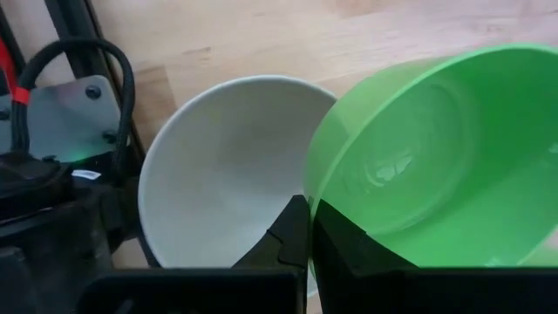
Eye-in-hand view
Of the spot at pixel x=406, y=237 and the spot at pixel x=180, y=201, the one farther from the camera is the spot at pixel x=180, y=201.
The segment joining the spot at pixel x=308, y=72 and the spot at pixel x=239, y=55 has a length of 57 mm.
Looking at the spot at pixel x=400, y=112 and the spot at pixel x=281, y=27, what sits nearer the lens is the spot at pixel x=400, y=112.
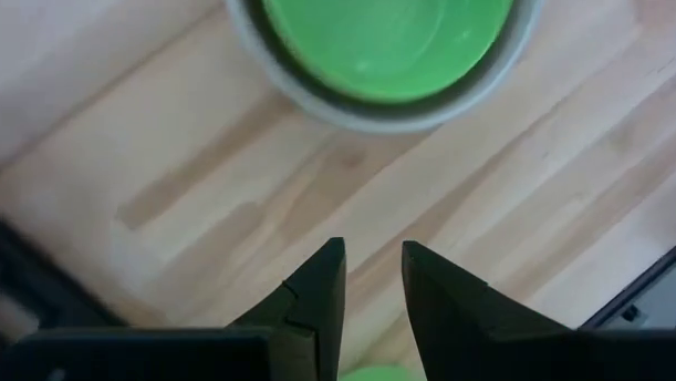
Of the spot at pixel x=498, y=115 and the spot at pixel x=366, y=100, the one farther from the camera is the spot at pixel x=498, y=115.
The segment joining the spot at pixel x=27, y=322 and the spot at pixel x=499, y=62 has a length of 301 mm.
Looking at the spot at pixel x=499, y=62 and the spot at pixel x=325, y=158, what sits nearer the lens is the spot at pixel x=499, y=62.
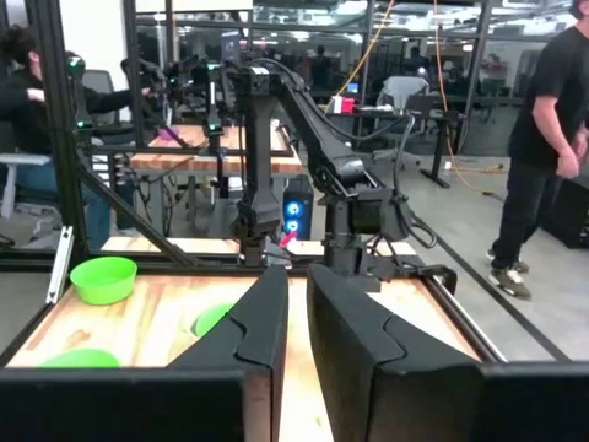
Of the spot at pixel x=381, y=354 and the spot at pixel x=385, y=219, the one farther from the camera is the spot at pixel x=385, y=219.
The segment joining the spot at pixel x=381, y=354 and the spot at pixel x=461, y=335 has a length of 656 mm.
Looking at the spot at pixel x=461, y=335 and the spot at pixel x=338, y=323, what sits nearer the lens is the spot at pixel x=338, y=323.
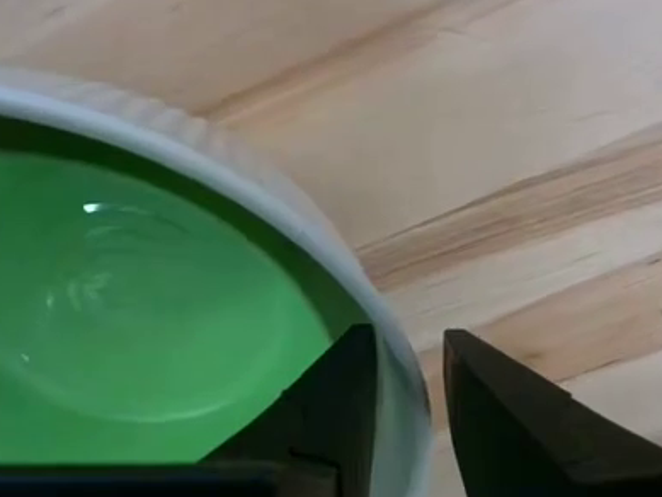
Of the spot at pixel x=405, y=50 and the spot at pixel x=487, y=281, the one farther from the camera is the spot at pixel x=487, y=281.
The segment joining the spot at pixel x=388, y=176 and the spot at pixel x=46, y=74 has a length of 88 mm.
